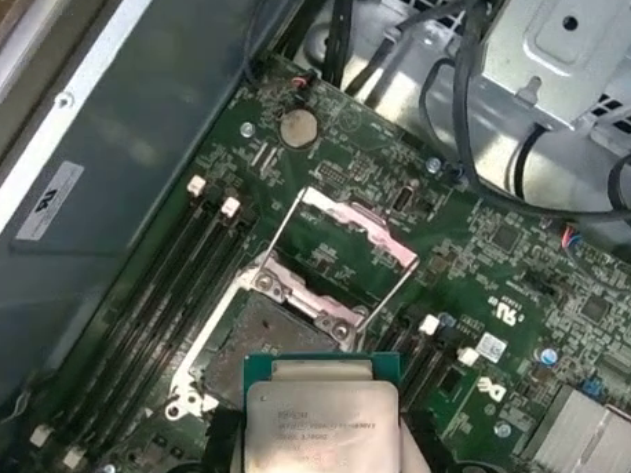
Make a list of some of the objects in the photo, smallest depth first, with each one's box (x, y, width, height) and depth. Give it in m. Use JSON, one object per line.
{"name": "black memory slot", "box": [373, 321, 35, 31], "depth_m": 0.278}
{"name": "metal CPU socket bracket", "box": [165, 186, 254, 235], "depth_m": 0.281}
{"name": "black memory slot", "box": [90, 226, 152, 229], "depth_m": 0.286}
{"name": "black memory slot", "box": [61, 203, 157, 229], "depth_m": 0.287}
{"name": "black cable", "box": [513, 124, 34, 76], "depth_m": 0.293}

